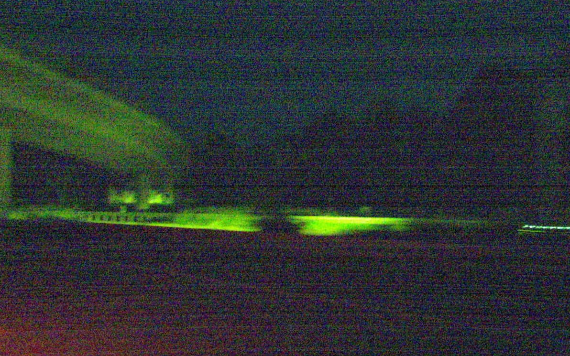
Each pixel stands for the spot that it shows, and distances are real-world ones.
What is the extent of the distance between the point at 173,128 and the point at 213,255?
27258mm

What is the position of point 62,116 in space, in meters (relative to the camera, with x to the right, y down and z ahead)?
(-11.45, -3.08, 25.66)

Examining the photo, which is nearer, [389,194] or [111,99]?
[111,99]

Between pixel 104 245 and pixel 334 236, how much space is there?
711cm

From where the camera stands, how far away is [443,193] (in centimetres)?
5708

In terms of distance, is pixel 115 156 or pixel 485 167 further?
pixel 485 167

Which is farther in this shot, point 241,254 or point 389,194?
point 389,194

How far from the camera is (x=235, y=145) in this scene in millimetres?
71997

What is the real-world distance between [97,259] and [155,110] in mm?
21537

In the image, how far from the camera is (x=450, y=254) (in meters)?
6.66

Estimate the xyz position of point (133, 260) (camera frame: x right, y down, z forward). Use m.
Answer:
(-3.61, 1.93, 11.65)

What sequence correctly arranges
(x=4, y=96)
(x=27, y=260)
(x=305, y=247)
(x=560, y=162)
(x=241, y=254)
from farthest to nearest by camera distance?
(x=560, y=162)
(x=4, y=96)
(x=27, y=260)
(x=241, y=254)
(x=305, y=247)

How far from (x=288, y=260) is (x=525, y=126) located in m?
44.8

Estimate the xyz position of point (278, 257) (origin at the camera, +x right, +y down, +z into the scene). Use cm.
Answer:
(-11, 152, 938)

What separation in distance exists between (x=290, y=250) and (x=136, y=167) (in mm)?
38843

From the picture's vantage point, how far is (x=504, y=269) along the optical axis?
6107 mm

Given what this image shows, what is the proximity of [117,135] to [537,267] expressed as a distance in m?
29.9

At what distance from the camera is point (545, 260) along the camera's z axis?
5747mm

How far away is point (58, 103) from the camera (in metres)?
24.6

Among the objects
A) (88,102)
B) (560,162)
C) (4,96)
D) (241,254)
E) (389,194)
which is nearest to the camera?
(241,254)

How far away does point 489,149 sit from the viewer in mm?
58779

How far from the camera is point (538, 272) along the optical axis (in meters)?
5.80

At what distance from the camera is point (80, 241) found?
46.4ft
